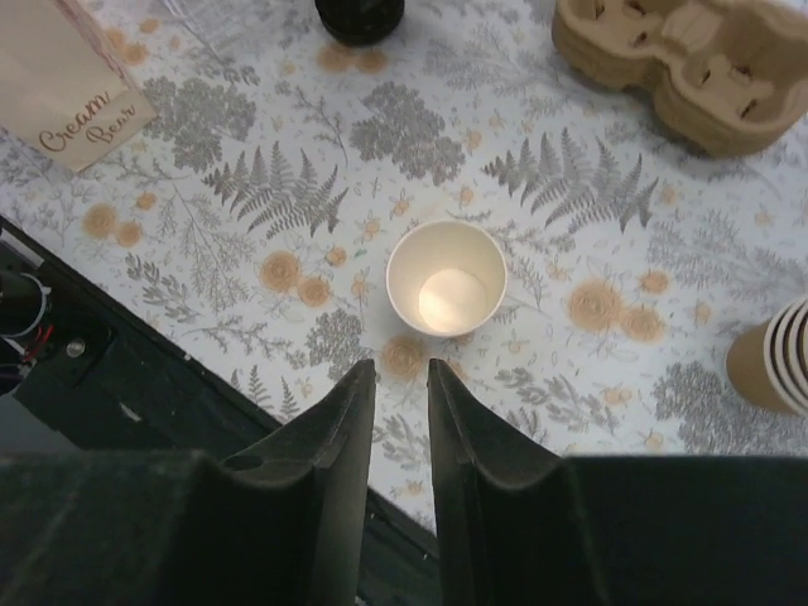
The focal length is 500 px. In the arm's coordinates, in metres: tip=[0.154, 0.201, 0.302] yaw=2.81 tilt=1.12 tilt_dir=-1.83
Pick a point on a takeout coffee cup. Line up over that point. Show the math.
Takeout coffee cup: at (447, 270)
Where the gripper would land: (456, 410)
Error right in the picture ≈ -0.005 m
Error up in the picture ≈ 0.124 m
Picture right, in the arm's axes = (cos(yaw), sin(yaw)) = (cos(2.81), sin(2.81)) = (-0.946, 0.326)
Picture up, in the arm's axes = (-sin(yaw), cos(yaw)) = (-0.326, -0.946)
Move = error right × picture right + error up × picture up = -0.005 × (-0.946, 0.326) + 0.124 × (-0.326, -0.946) = (-0.036, -0.119) m
New position = tip + move = (0.154, 0.201) + (-0.036, -0.119) = (0.118, 0.082) m
Length of the move = √((-0.036)² + (-0.119)²) = 0.124 m
Lined up before moving (within 0.02 m)? 0.124 ≥ 0.02, so no
